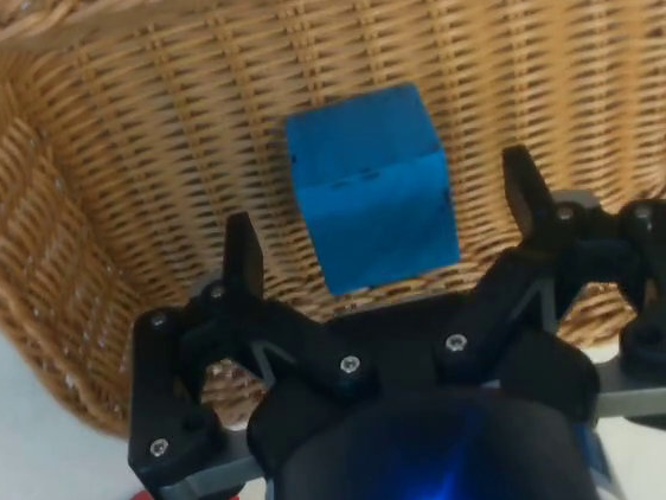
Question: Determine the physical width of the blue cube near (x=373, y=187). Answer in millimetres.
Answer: 51 millimetres.

